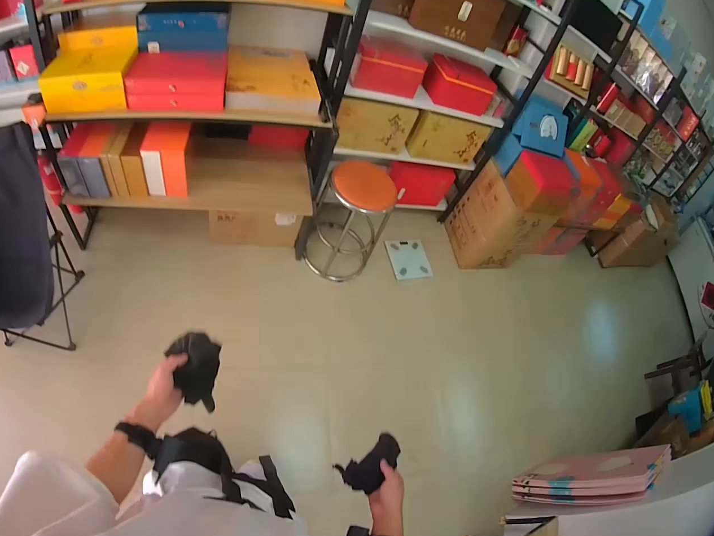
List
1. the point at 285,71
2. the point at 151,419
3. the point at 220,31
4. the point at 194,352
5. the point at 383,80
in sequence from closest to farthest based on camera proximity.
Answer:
1. the point at 151,419
2. the point at 194,352
3. the point at 220,31
4. the point at 285,71
5. the point at 383,80

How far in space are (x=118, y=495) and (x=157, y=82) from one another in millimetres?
1224

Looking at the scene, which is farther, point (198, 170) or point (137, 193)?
point (198, 170)

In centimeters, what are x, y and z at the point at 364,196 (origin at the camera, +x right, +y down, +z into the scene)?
(3.6, -28.1, 136.3)

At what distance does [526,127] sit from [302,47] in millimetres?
1167

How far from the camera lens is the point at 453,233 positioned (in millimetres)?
2064

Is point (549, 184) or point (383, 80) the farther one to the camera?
point (549, 184)

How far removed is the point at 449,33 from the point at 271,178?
1015 millimetres

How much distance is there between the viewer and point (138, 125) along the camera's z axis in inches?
41.84

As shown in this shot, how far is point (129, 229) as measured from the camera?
139.5cm

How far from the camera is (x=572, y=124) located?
1.596 meters

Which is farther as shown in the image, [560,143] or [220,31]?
[560,143]

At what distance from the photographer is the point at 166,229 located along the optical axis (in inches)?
55.67

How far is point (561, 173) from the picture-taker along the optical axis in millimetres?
1526

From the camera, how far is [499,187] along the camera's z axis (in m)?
1.674

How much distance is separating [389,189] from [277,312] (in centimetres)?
71.5

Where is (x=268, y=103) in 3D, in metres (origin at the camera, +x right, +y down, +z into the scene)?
(-0.296, -0.587, 1.109)

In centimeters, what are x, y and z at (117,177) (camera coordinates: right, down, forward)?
(-92.1, -34.9, 108.0)

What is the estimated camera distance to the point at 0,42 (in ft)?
1.940

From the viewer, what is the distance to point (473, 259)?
2005 millimetres

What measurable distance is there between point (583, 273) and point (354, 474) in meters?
2.092

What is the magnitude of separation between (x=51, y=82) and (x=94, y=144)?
323mm

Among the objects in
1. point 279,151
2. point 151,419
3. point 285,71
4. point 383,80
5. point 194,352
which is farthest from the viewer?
point 279,151
